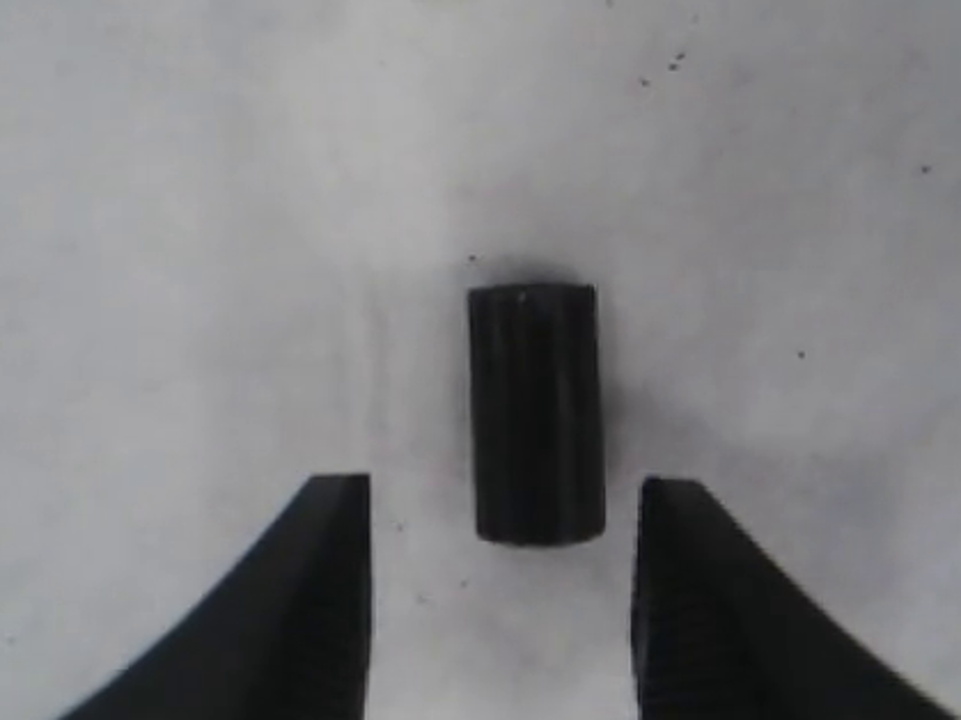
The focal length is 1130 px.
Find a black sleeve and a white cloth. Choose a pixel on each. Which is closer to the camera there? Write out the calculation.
Black sleeve: at (535, 413), depth ≈ 14.5 cm
White cloth: at (108, 166), depth ≈ 16.8 cm
Depths: 14.5 < 16.8
Closer: black sleeve
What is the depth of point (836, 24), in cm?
15.4
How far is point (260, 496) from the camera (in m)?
0.165
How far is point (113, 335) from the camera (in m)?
0.168
